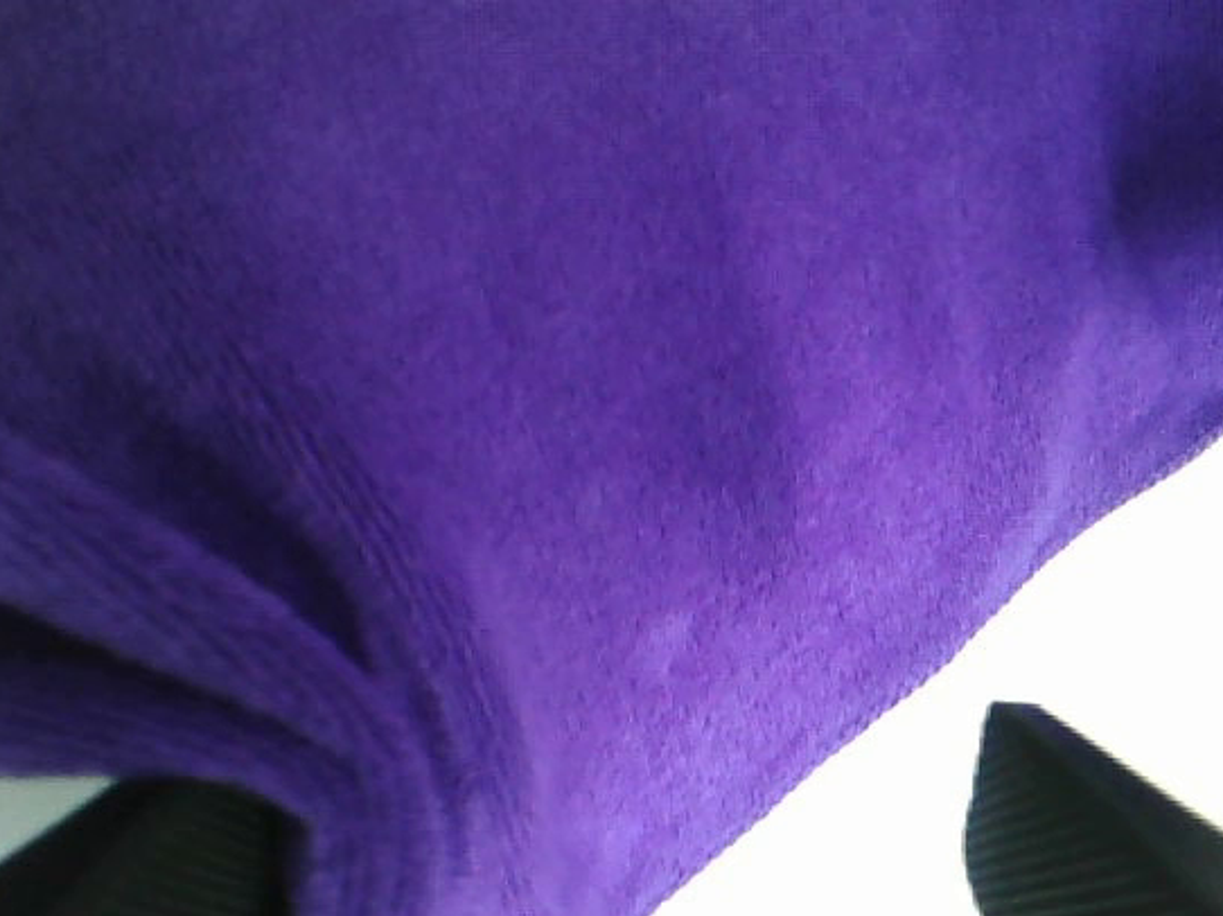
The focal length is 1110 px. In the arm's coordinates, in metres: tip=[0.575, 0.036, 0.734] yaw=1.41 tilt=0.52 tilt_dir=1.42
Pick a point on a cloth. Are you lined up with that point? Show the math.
Cloth: at (472, 427)
Spot straight below the gripper: (580, 743)
Offset right in the image ≈ -0.011 m
Offset up in the image ≈ 0.040 m
Image right, in the arm's axes = (cos(yaw), sin(yaw)) = (cos(1.41), sin(1.41)) = (0.160, 0.987)
Image up, in the arm's axes = (-sin(yaw), cos(yaw)) = (-0.987, 0.160)
Move = offset right × image right + offset up × image up = -0.011 × (0.160, 0.987) + 0.040 × (-0.987, 0.160) = (-0.041, -0.004) m
Target = tip + move = (0.575, 0.036) + (-0.041, -0.004) = (0.534, 0.032) m
Distance to move = √((-0.041)² + (-0.004)²) = 0.041 m
Lined up (within 0.02 m)? 0.041 ≥ 0.02, so no
